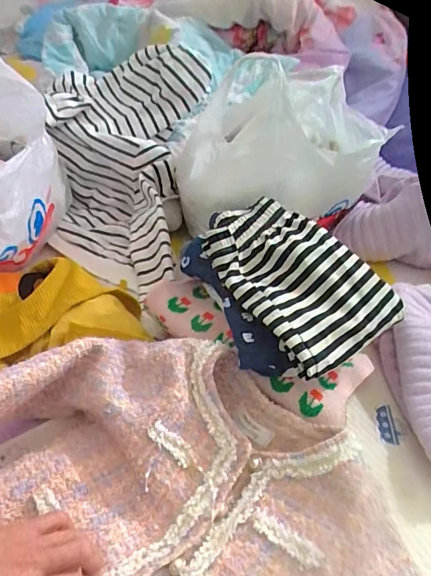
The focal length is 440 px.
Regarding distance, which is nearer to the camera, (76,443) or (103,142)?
(76,443)

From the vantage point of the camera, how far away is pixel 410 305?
21.69 inches

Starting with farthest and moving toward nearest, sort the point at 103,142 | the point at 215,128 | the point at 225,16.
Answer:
the point at 225,16 > the point at 103,142 > the point at 215,128

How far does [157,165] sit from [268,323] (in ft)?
1.184

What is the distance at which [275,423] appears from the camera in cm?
47.4

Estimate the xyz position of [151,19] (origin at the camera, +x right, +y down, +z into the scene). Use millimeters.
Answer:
(-117, -485, 803)

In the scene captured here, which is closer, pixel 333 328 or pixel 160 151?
pixel 333 328

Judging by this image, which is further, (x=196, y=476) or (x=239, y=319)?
(x=239, y=319)

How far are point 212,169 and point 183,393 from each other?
11.97 inches

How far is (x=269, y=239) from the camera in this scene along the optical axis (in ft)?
1.661

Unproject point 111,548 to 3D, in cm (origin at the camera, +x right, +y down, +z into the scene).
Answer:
(-9.5, 23.8, 40.6)

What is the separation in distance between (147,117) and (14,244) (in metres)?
0.323

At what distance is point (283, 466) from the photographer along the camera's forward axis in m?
0.442

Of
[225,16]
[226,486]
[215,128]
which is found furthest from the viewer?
[225,16]

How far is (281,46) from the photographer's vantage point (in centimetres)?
91.8

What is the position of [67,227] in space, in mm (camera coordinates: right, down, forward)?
(-253, -103, 758)

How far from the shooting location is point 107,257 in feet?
2.384

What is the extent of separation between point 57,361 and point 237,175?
1.070 feet

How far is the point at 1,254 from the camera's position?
1.789ft

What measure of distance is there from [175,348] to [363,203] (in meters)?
0.410

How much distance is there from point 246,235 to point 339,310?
0.134 metres

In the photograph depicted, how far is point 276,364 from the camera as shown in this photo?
0.450 metres

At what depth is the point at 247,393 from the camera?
490mm
